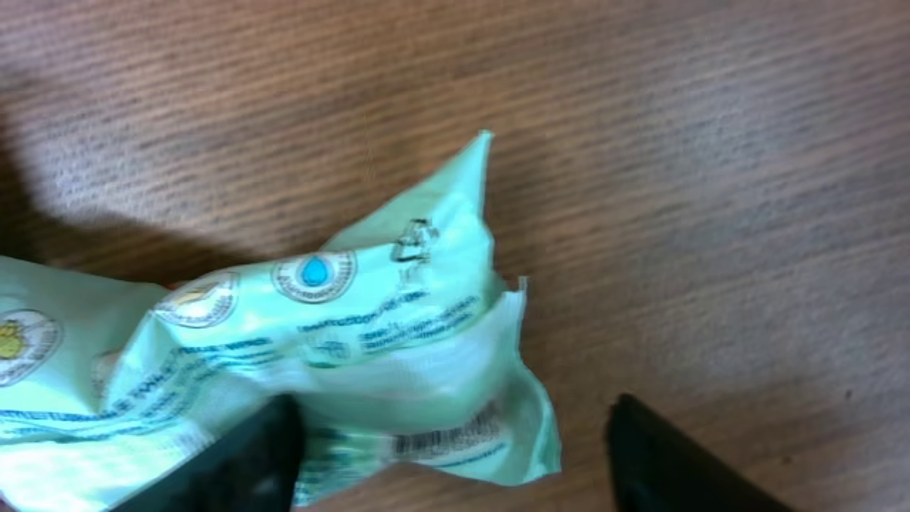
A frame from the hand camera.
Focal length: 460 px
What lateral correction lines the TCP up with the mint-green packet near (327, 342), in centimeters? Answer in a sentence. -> In the left-right direction, the mint-green packet near (327, 342) is displaced from the claw by 2.2 cm left.
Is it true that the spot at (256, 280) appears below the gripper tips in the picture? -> No.
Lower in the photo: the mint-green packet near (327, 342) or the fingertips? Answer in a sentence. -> The fingertips are lower in the photo.
